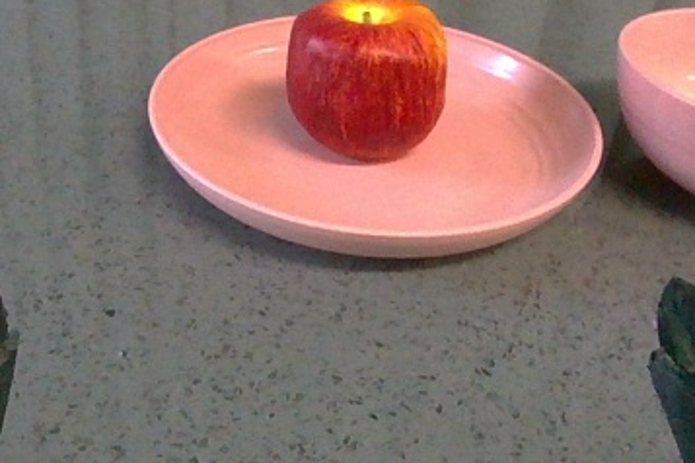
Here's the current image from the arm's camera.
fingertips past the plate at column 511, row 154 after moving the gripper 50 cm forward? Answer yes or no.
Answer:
yes
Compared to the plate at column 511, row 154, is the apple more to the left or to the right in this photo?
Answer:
left
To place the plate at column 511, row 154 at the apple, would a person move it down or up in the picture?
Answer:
up
